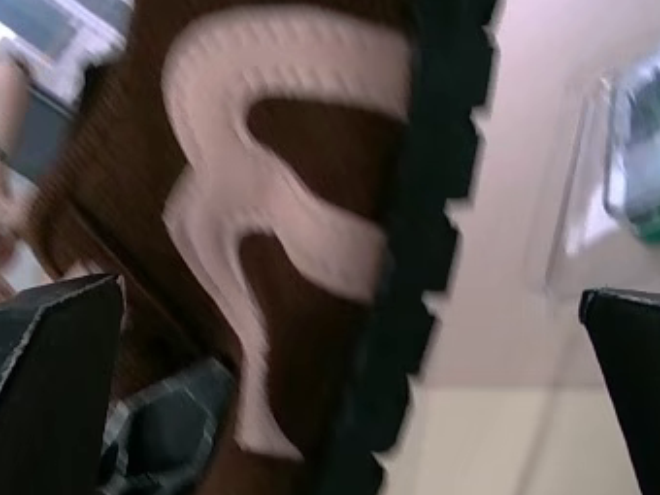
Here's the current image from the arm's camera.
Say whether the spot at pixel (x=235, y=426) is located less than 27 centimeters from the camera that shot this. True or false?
true
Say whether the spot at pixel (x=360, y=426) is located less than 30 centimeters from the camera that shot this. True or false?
true
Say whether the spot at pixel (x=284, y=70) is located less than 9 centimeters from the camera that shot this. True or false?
false
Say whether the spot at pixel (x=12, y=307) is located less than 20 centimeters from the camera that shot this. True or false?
true
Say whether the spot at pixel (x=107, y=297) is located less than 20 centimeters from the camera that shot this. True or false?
true
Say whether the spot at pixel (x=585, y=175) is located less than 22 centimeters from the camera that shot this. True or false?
false
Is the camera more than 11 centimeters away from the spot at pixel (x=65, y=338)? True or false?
false
